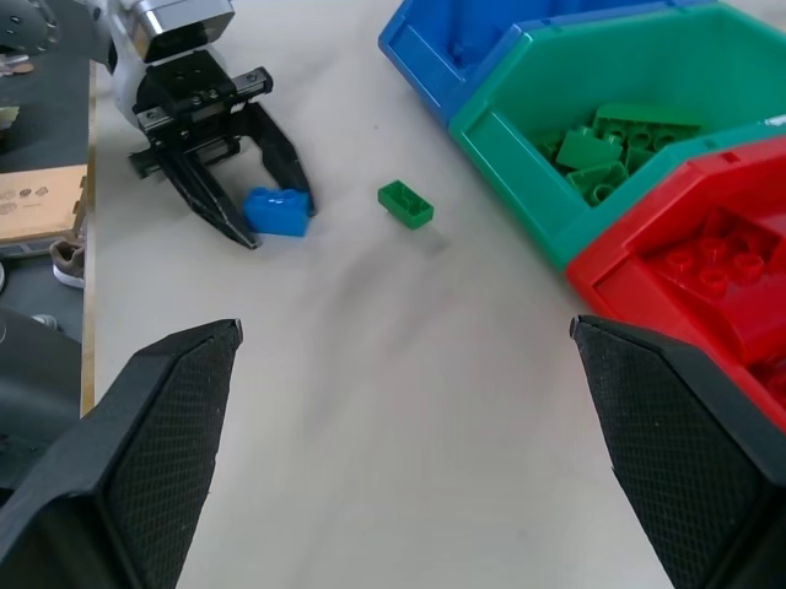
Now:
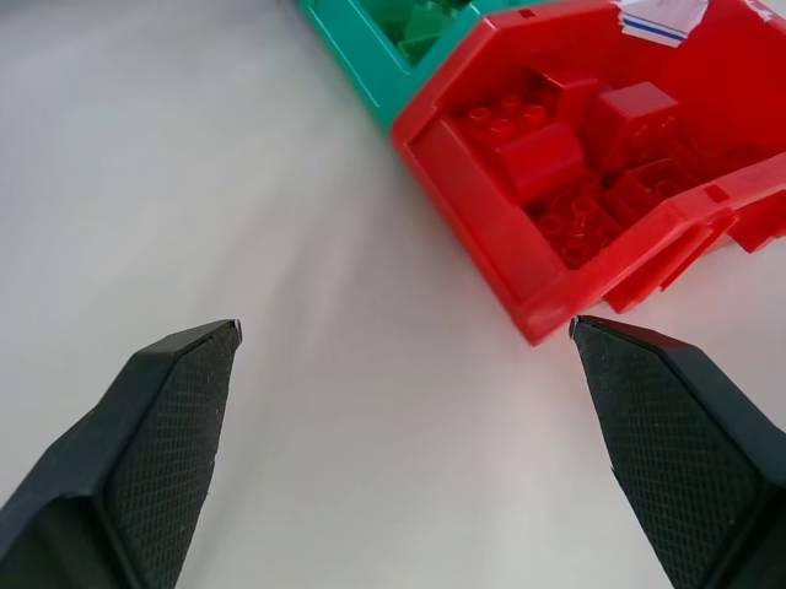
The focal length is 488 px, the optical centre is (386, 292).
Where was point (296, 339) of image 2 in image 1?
[485, 505]
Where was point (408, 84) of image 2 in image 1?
[590, 222]
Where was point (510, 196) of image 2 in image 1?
[728, 355]
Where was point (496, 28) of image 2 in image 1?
[701, 175]
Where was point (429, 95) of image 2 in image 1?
[618, 237]
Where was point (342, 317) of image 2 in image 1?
[530, 479]
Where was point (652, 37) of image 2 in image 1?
out of view
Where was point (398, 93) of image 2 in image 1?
[577, 231]
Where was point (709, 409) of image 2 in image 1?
on the gripper
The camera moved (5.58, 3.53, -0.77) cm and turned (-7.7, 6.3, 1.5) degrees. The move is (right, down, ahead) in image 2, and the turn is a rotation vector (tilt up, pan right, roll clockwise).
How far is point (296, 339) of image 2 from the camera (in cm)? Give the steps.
Same point in image 1: (485, 505)
Lens distortion: small
Corrected for the turn = (485, 505) rotated by (7.7, -6.3, -1.5) degrees = (431, 426)
Shift in x = 431 - 296 = 135 px
Pixels from centre = 431 - 386 = 45 px
Depth = (focal length * move right - pixels from centre * move ahead) / shift = (488 * 5.58 - 45 * (-0.77)) / 135 = (2723.04 - (-34.65)) / 135 = 2757.69 / 135 = 20.4 cm
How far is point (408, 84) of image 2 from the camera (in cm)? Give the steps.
Same point in image 1: (590, 222)
Lens distortion: small
Corrected for the turn = (590, 222) rotated by (7.7, -6.3, -1.5) degrees = (532, 153)
Shift in x = 532 - 408 = 124 px
Pixels from centre = 532 - 386 = 146 px
Depth = (focal length * move right - pixels from centre * move ahead) / shift = (488 * 5.58 - 146 * (-0.77)) / 124 = (2723.04 - (-112.42)) / 124 = 2835.46 / 124 = 22.9 cm
